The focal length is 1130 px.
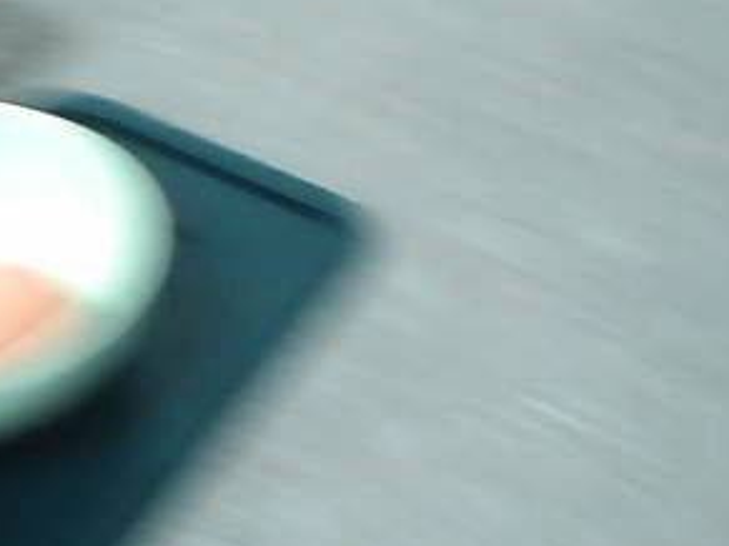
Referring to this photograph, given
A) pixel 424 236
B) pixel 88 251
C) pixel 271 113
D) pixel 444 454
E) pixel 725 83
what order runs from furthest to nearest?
pixel 725 83
pixel 271 113
pixel 424 236
pixel 444 454
pixel 88 251

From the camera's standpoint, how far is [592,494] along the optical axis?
37.6cm

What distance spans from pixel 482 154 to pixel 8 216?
20.7 cm

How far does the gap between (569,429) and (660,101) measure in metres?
0.209

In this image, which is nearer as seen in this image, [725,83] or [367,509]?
[367,509]

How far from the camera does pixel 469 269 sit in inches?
17.56

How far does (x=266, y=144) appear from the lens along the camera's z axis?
1.599 ft

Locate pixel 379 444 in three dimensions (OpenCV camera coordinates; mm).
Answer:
(5, 58, 380)

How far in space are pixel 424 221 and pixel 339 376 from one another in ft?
0.302

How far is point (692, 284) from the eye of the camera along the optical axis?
45.5 centimetres

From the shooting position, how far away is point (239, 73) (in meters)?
0.521

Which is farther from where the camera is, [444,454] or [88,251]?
[444,454]

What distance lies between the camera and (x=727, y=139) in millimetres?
525

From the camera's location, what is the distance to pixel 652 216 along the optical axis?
0.481m

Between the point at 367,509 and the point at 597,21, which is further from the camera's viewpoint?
the point at 597,21

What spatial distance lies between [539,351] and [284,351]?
95mm

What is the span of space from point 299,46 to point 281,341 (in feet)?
0.614

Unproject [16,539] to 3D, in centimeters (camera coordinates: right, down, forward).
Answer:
(-10.5, 8.1, 33.5)

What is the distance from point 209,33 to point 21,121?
174 millimetres

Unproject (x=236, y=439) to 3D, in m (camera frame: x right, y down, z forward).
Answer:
(-0.043, 0.056, 0.375)

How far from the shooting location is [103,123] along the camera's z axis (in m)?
0.480

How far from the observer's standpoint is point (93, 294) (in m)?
0.340

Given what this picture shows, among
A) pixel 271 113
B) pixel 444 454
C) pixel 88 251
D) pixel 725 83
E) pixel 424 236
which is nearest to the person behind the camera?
pixel 88 251
